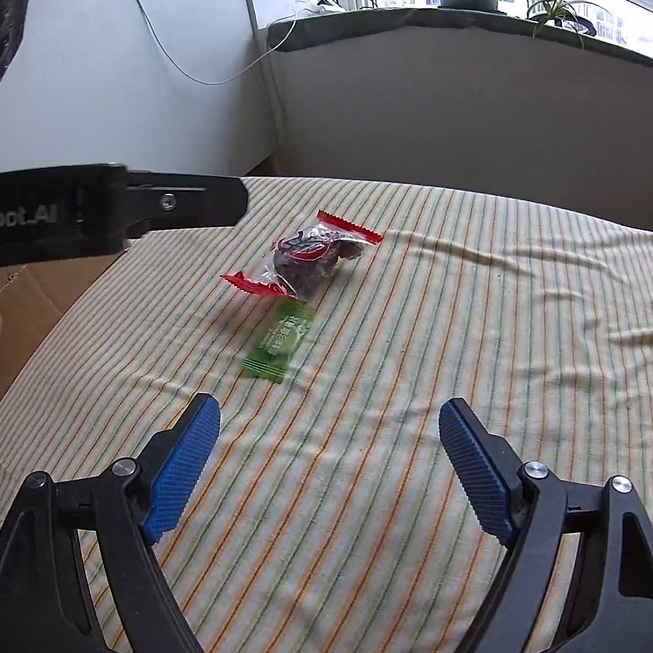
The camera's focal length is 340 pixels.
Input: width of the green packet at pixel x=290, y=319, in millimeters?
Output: To grasp the green packet at pixel x=290, y=319, the gripper must open about 20 mm.
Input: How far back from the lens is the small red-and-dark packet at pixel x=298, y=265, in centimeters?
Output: Relative to the camera, the small red-and-dark packet at pixel x=298, y=265 sits at a depth of 17.7 cm.
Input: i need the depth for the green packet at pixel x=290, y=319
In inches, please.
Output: The z-distance from the camera to the green packet at pixel x=290, y=319 is 7.1 in.
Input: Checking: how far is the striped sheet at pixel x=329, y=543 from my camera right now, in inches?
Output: The range from the camera to the striped sheet at pixel x=329, y=543 is 4.0 in.
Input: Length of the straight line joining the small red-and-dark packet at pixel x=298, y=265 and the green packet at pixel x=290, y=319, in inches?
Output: The distance from the small red-and-dark packet at pixel x=298, y=265 to the green packet at pixel x=290, y=319 is 1.1 in.
